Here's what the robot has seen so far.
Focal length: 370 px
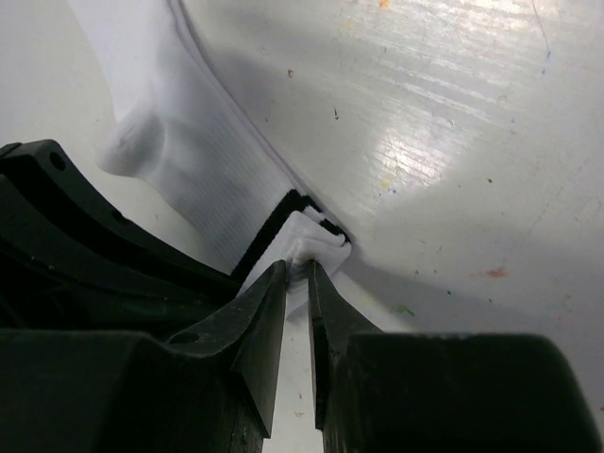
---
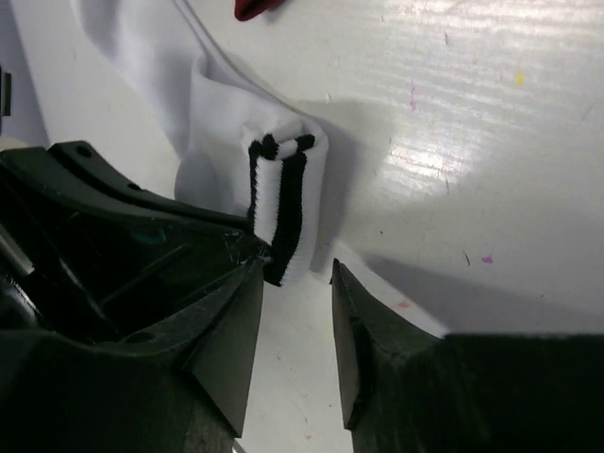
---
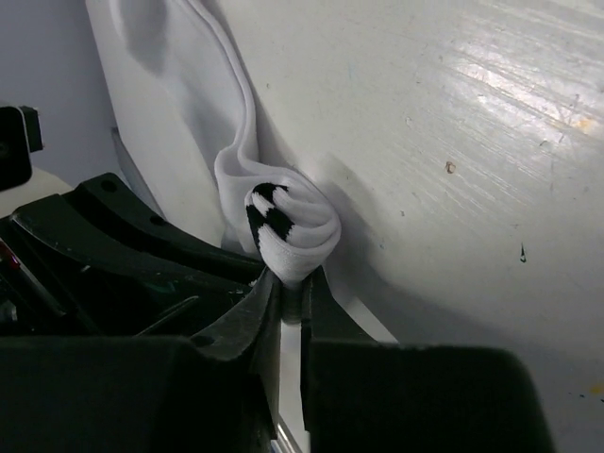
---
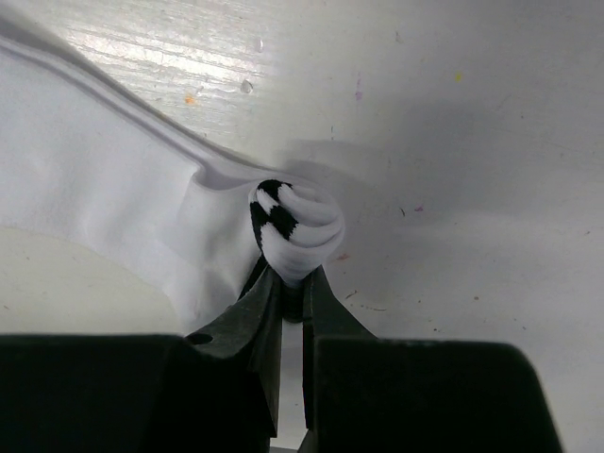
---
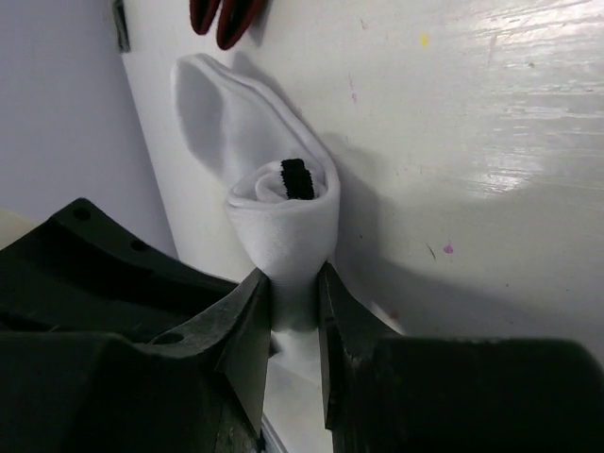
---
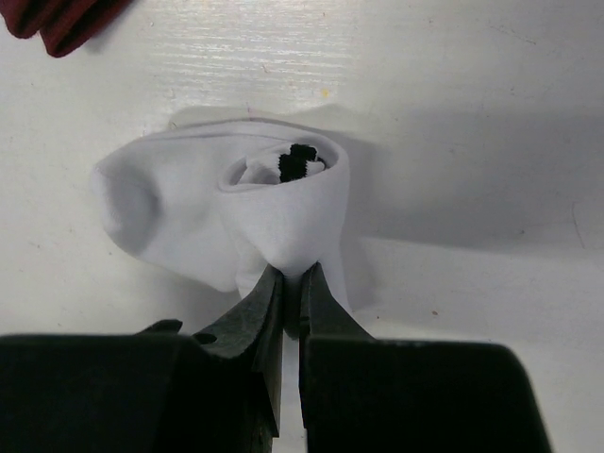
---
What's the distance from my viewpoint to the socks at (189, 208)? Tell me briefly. Close to 6.7 in.
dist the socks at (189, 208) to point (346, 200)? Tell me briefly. About 2.9 in.
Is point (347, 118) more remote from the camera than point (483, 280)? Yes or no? no
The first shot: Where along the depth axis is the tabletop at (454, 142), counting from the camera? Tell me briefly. About 4.5 in from the camera.
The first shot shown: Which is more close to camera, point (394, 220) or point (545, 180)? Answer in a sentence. The nearer one is point (545, 180).
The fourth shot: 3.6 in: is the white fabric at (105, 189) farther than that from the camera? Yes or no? yes
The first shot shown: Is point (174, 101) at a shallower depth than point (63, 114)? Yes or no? yes
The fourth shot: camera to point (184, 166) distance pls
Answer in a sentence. It's about 5.7 in away.
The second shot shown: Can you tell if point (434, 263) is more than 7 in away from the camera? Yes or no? no
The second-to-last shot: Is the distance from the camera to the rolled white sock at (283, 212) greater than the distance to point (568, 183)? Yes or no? yes
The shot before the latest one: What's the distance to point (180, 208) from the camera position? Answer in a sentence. Its depth is about 19.6 in.
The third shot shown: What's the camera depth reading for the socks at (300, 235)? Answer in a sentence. I'd estimate 4.7 in.
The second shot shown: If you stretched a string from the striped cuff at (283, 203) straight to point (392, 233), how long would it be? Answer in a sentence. My estimate is 1.7 in.
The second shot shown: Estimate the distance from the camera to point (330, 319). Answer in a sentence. That's 7.3 in.
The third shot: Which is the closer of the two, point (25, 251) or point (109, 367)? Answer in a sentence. I'd say point (109, 367).
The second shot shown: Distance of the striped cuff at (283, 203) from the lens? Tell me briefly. Roughly 5.5 in.
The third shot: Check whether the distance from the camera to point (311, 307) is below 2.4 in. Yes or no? no
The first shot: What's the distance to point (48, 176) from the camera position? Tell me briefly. Somewhere near 5.3 in.
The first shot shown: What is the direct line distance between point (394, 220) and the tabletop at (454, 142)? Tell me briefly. Best guess: 1.4 in.
